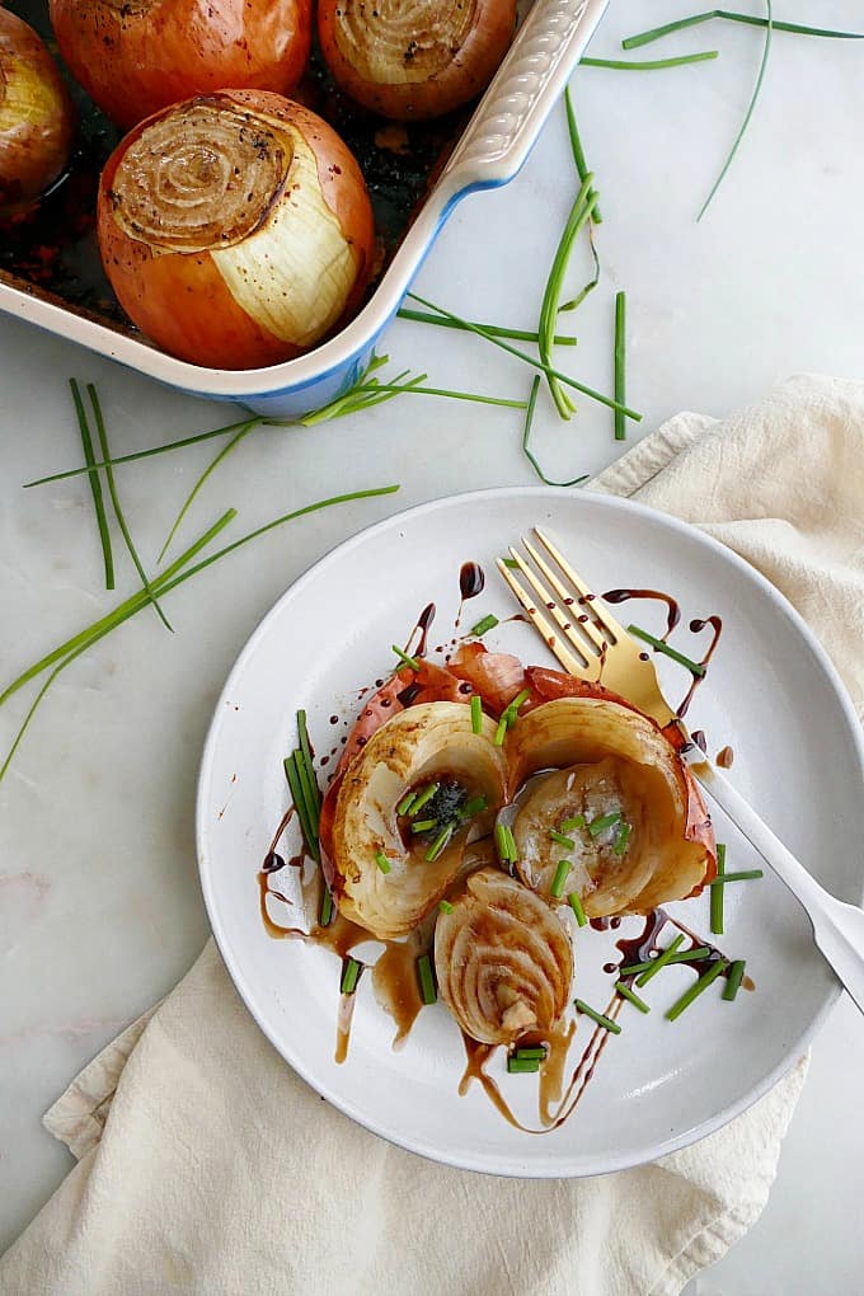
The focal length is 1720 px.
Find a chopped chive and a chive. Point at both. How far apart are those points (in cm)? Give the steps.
Chopped chive: pixel (620, 364), depth ≈ 59.2 cm
Chive: pixel (531, 361), depth ≈ 57.7 cm
Difference in the image plane ≈ 3.2 cm
Depth difference = 59.2 - 57.7 = 1.5 cm
Distance = √(difference in the image plane² + depth difference²) = √(3.2² + 1.5²) = 3.5 cm
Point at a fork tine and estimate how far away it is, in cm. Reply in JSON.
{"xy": [583, 590], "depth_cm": 56.7}
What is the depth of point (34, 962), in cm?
57.5
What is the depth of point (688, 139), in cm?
60.9
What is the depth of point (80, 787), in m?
0.581
